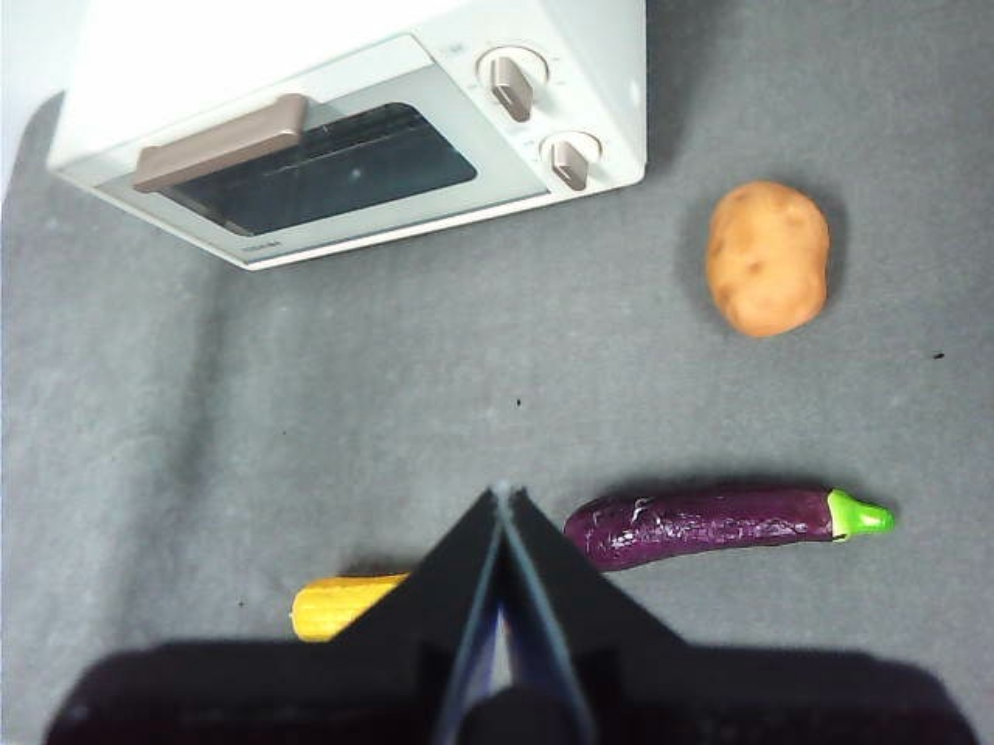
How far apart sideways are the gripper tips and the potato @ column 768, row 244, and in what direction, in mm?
Right by 140mm
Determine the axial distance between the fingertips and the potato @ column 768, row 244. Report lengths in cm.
26.1cm
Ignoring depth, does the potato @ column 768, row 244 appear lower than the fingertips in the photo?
No
